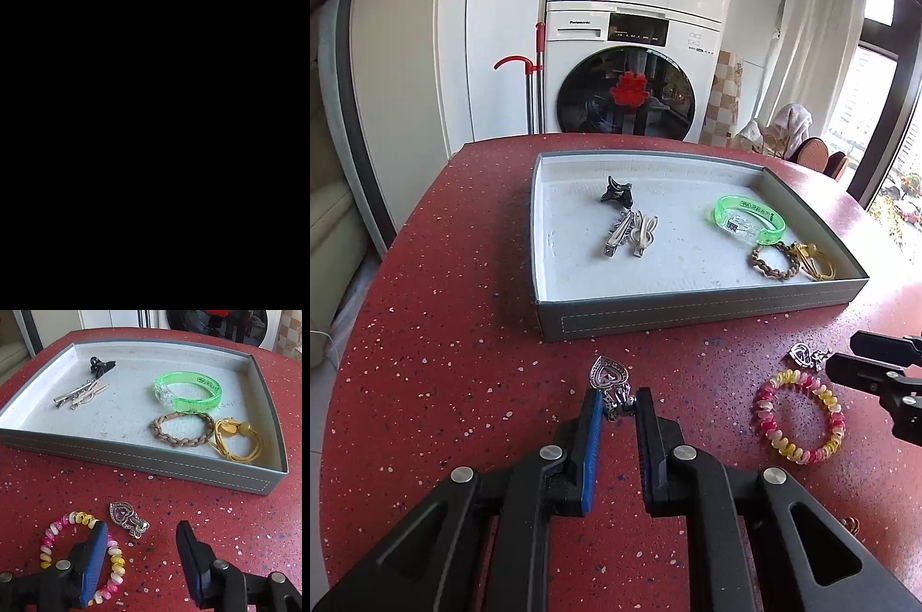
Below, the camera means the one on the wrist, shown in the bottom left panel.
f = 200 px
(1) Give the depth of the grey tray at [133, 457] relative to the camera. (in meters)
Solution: 0.153 meters
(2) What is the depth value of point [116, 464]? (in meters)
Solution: 0.169 meters
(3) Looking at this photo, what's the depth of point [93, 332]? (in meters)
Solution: 0.415 meters
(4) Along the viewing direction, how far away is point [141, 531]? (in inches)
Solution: 5.5 inches
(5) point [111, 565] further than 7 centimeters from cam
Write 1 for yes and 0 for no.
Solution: 1
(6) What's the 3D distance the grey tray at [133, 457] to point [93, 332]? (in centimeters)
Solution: 43.6 centimeters
